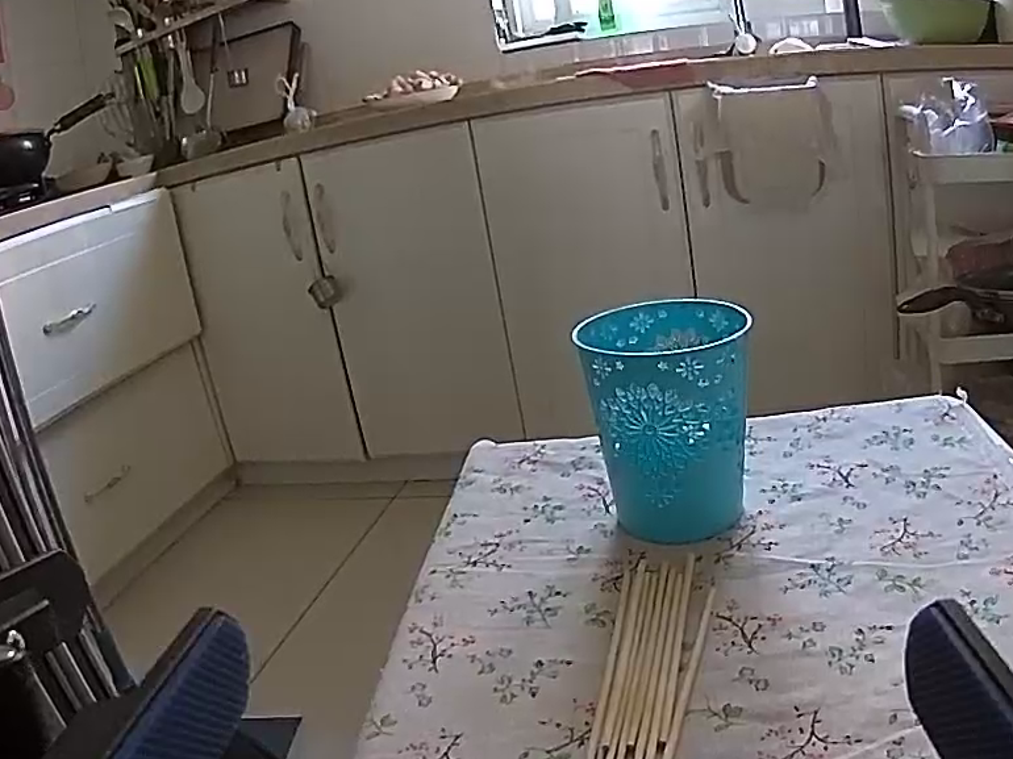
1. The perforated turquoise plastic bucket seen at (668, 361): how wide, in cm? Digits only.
11.0
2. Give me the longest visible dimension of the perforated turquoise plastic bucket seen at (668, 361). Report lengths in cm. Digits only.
19.7
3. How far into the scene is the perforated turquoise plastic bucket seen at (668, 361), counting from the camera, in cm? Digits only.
54.7
